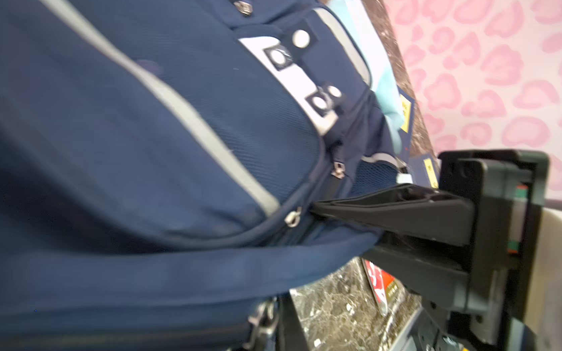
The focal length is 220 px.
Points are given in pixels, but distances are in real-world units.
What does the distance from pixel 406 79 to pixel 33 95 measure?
72.2cm

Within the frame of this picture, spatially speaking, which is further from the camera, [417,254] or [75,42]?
[417,254]

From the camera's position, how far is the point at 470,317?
0.417 feet

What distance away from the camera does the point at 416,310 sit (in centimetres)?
39.7

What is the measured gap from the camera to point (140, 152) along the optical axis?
0.08 meters

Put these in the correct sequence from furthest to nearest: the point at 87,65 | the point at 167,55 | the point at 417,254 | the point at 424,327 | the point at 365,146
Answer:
1. the point at 424,327
2. the point at 365,146
3. the point at 417,254
4. the point at 167,55
5. the point at 87,65

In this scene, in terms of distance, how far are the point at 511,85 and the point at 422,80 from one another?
0.600 ft

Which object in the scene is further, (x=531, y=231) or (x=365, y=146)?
(x=365, y=146)

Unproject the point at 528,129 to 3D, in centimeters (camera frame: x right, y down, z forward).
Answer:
(56.2, -9.8, 54.5)

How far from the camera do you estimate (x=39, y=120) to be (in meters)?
0.07

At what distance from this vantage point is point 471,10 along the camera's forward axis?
56.9 centimetres

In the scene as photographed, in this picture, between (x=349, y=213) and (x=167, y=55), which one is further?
(x=349, y=213)

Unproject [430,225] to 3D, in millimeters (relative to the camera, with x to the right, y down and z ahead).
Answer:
(74, 23, 118)

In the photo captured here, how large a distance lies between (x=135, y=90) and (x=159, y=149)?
27 millimetres

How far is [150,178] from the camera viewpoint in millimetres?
77

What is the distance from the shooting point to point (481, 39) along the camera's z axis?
0.57m

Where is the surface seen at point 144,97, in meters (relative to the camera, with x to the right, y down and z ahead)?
(-0.056, -0.030, 0.088)

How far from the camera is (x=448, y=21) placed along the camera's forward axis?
1.975 ft

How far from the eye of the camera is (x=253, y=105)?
123mm

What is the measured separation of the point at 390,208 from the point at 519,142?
0.67 m

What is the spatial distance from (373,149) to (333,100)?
0.175 ft

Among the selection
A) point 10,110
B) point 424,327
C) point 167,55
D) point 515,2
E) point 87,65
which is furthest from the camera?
point 515,2

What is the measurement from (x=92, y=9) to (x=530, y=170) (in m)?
0.21
